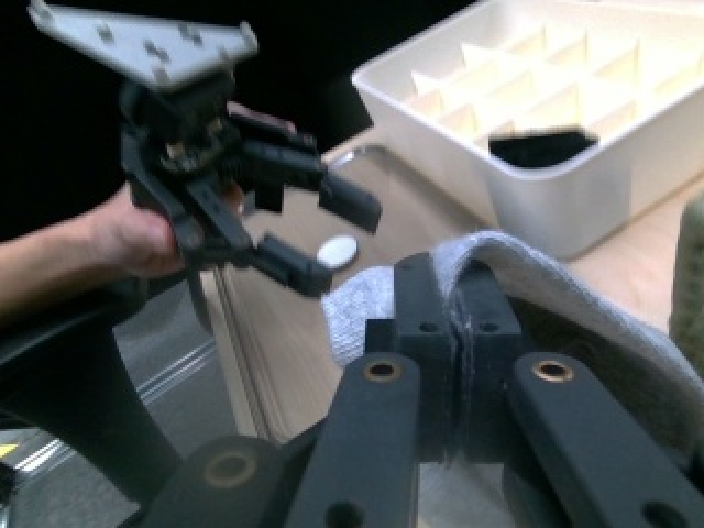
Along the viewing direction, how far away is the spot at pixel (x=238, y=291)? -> It's 413 millimeters away.
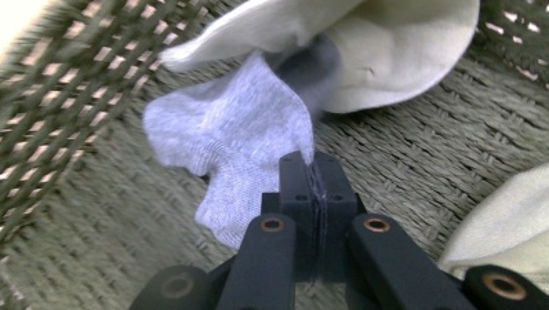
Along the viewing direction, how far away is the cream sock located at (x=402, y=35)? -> It's 133 millimeters away.
